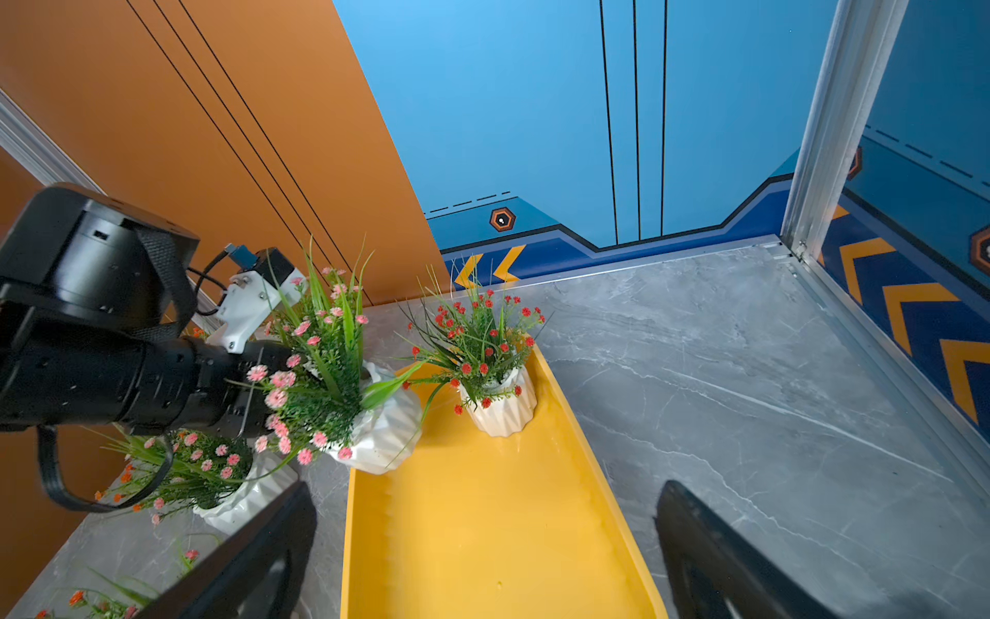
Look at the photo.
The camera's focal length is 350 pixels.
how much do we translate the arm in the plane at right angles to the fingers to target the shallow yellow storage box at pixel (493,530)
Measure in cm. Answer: right: 0.8 centimetres and down: 28.3 centimetres
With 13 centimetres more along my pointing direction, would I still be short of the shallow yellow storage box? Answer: yes
